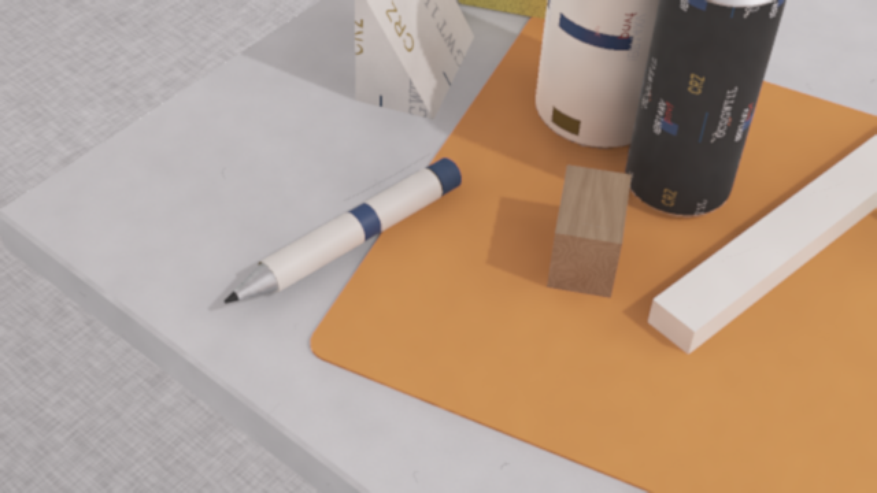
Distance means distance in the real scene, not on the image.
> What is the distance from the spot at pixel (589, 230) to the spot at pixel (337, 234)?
0.11 m
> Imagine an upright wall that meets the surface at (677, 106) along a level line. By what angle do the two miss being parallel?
0°
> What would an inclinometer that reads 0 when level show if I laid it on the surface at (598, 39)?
90°
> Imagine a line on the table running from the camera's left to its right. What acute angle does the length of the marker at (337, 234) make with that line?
41°
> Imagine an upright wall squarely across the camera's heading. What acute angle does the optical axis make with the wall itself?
43°
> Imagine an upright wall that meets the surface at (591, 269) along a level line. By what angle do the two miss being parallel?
0°
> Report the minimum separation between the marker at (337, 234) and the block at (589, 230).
0.05 m
